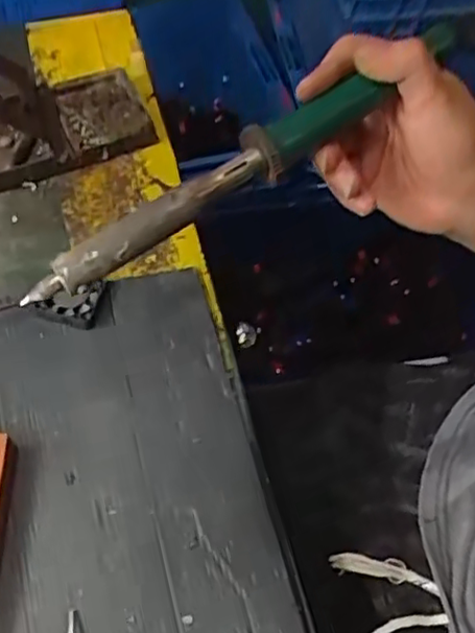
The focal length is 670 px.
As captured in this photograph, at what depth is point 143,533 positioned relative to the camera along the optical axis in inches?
15.03

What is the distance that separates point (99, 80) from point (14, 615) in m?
0.394

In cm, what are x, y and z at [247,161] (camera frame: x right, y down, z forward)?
(0.5, -7.9, 36.0)

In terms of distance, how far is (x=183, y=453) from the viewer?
0.411 meters

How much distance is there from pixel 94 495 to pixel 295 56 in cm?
107.1

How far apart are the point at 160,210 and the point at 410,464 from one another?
301mm

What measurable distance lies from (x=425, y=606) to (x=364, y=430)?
149mm

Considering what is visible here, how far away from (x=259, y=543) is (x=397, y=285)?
3.196 feet

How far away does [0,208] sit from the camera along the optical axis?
1.647 ft

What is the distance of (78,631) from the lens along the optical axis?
1.133 ft

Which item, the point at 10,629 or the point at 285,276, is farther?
the point at 285,276

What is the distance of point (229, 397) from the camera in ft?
1.398

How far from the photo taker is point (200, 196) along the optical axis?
0.353 m

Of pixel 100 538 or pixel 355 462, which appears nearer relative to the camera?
pixel 100 538

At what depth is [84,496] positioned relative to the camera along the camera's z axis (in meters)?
0.392

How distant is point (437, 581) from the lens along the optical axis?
0.461 meters

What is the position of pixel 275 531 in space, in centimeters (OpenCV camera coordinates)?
(2.2, 12.8, 38.9)

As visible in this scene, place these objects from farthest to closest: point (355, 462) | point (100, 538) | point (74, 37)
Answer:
point (74, 37) > point (355, 462) > point (100, 538)

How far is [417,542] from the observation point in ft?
1.571

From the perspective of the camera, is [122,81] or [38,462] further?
[122,81]

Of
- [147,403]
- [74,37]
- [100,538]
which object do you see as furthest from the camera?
[74,37]

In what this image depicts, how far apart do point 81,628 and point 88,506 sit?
0.071m

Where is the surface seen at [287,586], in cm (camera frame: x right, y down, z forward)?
(2.9, 15.5, 37.3)
